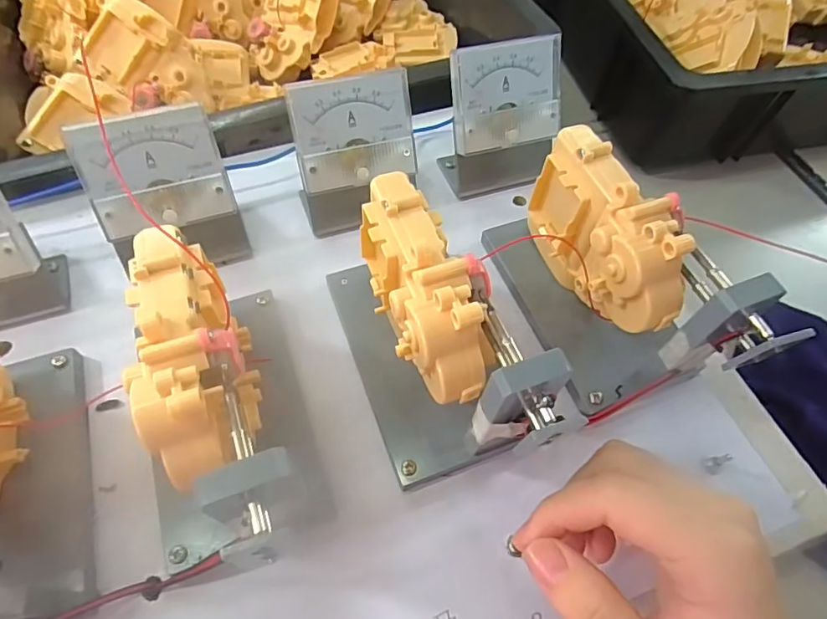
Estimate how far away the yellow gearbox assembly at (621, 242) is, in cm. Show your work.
Opposite edges: (540, 172), (683, 303)
Physical size ≈ 9.6 cm
Size in pixels = √((683 − 540)² + (303 − 172)²) = 194 px
Focal length ≈ 510 px
Distance = focal length × physical size ÷ size in pixels = 510 × 9.6 ÷ 194 = 25.2 cm
